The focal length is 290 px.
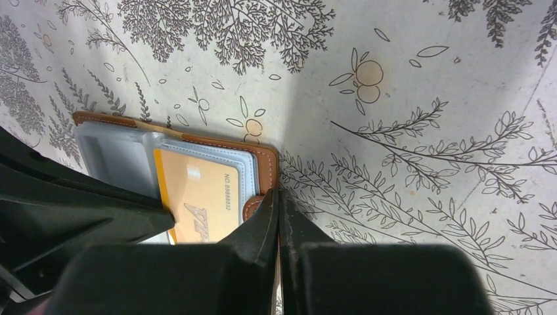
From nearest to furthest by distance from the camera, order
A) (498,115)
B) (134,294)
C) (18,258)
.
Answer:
(134,294), (498,115), (18,258)

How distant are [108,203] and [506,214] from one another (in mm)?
192

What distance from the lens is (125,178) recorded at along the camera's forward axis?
0.623ft

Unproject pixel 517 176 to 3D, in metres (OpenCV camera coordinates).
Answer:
(0.085, 0.006, 0.101)

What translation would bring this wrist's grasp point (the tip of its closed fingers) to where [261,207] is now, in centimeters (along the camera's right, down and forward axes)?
(-0.7, 0.0, -3.6)

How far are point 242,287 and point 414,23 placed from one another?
3.88 inches

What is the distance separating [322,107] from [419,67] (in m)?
0.040

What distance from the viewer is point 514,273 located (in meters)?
0.115

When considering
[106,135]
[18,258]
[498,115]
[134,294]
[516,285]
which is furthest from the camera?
[106,135]

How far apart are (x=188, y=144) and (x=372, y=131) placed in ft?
0.322

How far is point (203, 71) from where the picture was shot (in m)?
0.142

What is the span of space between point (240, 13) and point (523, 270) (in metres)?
0.158

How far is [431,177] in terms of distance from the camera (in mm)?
114

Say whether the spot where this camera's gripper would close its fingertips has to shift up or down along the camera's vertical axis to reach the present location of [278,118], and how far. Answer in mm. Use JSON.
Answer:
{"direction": "up", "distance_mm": 38}

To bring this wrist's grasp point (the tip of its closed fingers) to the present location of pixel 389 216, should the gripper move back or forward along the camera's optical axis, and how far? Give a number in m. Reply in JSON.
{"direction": "back", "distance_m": 0.019}

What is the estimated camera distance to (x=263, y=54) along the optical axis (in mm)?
125

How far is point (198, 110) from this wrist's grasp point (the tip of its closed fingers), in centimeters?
6.4

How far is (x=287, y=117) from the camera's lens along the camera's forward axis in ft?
0.434

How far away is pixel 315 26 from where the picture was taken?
0.110 metres

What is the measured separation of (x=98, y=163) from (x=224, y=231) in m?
0.101

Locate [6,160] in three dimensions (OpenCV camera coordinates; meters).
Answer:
(-0.138, 0.000, 0.141)

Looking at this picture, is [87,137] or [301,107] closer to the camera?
[301,107]

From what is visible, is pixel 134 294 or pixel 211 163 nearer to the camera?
pixel 134 294

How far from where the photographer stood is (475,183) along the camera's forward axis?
0.354 feet

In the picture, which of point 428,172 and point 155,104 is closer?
point 428,172

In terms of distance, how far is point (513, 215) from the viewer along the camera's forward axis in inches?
4.20

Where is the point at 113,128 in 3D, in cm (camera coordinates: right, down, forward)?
(-10.7, -2.1, 18.0)
